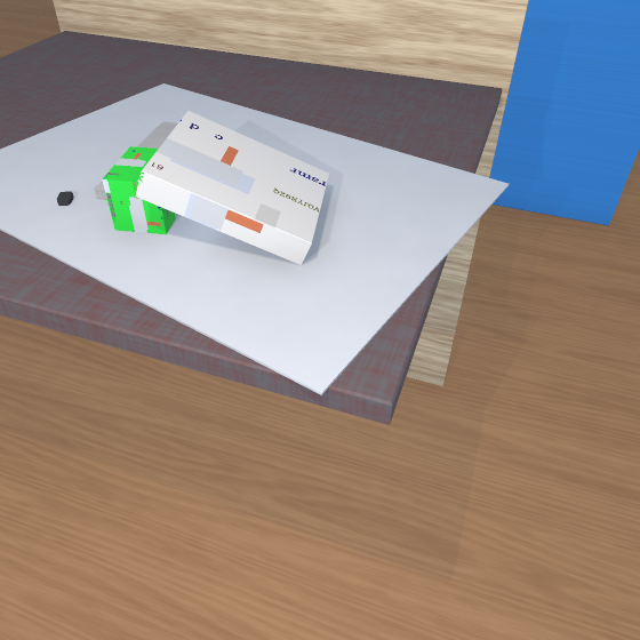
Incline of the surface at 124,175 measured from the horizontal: 1 degree
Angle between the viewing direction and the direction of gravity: 49 degrees
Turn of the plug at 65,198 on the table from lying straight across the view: 85 degrees
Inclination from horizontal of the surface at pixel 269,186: 22 degrees
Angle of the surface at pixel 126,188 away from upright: 0 degrees
